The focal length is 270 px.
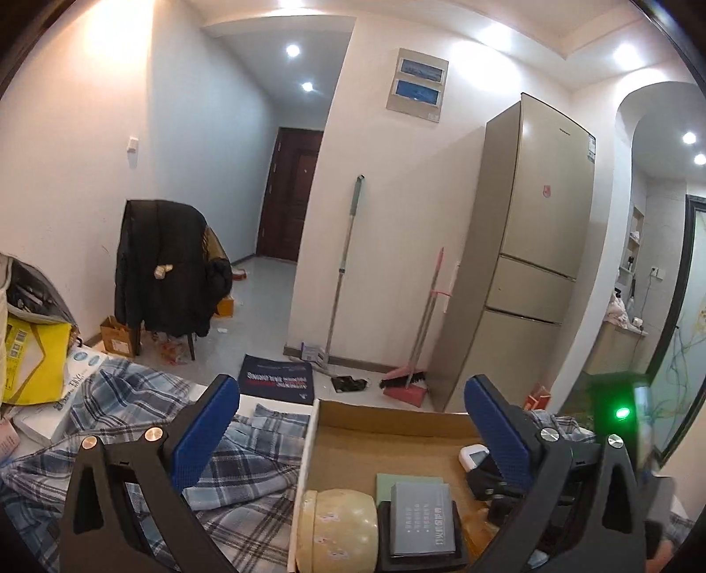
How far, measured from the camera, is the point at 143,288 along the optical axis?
1039 millimetres

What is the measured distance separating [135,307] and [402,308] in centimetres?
151.9

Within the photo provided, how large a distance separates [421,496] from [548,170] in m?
1.35

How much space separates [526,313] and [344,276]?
102.6cm

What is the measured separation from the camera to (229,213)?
2993mm

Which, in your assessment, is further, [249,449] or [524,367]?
[524,367]

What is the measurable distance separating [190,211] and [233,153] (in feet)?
6.80

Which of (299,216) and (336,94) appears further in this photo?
(299,216)

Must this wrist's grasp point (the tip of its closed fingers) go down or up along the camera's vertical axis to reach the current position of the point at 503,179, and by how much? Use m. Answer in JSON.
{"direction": "up", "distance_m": 0.599}

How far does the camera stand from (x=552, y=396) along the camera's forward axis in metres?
1.36

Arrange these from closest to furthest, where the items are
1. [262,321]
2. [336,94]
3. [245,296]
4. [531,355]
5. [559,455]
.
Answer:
[559,455]
[531,355]
[336,94]
[262,321]
[245,296]

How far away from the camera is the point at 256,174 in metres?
3.47

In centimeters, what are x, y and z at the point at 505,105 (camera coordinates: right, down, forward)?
(100.0, -126.7, 123.4)

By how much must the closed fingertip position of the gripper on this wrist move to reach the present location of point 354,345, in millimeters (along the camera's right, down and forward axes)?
(8, 274, 1594)

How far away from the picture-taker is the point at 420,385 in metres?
1.66

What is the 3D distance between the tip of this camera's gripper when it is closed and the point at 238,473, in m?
0.17

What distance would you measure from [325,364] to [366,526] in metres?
1.59

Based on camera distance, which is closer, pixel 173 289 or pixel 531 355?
pixel 173 289

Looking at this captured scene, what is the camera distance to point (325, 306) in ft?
5.42

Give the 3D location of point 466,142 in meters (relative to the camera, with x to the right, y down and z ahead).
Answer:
(0.688, -0.942, 1.342)

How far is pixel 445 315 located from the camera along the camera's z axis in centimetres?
162.8

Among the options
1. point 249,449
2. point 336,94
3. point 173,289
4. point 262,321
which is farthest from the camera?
point 262,321

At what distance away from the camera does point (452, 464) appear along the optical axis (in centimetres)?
24.7

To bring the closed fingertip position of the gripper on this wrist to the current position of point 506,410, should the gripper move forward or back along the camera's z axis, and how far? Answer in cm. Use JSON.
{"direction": "back", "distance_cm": 5.4}

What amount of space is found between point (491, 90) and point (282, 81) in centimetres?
249.8

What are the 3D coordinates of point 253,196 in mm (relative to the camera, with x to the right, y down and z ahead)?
(-1454, -1477, 3591)

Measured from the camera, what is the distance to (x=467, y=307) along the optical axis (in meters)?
1.33
